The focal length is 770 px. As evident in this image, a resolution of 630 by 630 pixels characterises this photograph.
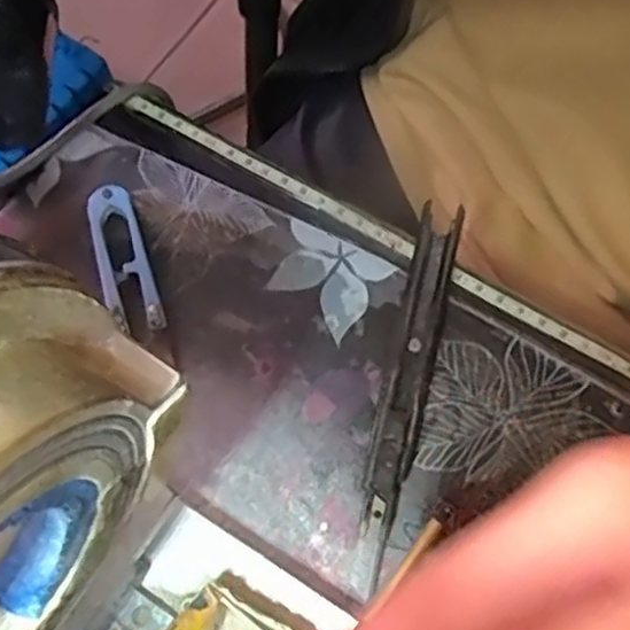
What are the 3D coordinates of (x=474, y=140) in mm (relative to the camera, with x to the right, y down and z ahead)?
(96, -104, 461)

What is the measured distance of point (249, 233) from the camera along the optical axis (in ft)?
1.121

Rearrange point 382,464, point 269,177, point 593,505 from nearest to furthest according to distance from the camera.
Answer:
point 593,505
point 382,464
point 269,177

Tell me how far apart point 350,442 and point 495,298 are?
89 mm

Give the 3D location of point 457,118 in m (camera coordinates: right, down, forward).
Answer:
(0.086, -0.119, 0.466)

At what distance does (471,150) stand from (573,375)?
19.3 centimetres

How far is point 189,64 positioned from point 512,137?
34.59 inches

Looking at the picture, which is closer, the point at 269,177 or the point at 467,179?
the point at 269,177

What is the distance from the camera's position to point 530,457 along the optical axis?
301 millimetres

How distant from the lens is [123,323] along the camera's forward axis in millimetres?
323

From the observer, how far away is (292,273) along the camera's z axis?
1.100ft

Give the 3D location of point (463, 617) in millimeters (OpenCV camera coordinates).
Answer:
(20, 42, 106)

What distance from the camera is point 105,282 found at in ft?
1.079

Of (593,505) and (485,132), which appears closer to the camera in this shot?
(593,505)

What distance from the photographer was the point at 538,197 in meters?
0.447

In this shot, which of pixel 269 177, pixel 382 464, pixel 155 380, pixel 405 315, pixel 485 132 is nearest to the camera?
pixel 155 380

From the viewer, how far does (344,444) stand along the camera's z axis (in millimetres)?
307

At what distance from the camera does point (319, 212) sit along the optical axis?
13.59 inches

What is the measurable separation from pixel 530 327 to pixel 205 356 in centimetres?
13.6

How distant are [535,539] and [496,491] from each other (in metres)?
0.190

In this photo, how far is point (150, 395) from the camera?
16.8 centimetres

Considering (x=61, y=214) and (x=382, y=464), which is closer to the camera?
(x=382, y=464)

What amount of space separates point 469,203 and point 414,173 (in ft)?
0.152
